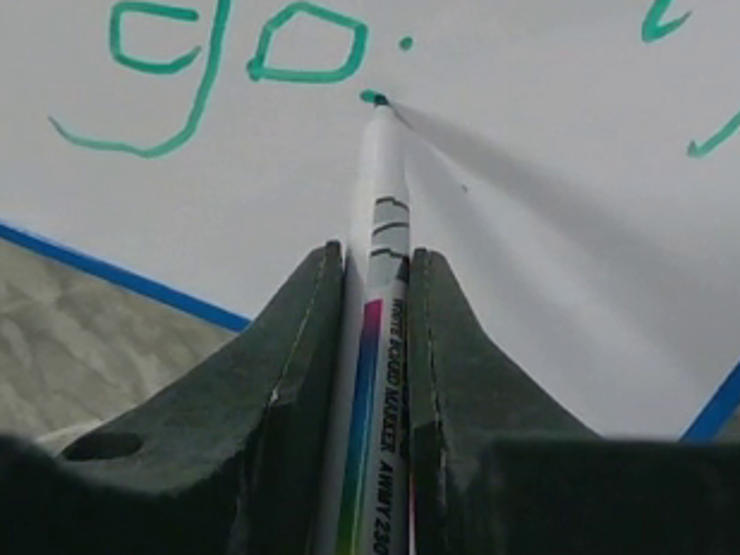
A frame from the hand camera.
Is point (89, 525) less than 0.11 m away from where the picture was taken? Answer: yes
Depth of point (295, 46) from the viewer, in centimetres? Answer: 18.7 cm
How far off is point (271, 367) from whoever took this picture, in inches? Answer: 3.9 in
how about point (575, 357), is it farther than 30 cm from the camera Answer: no
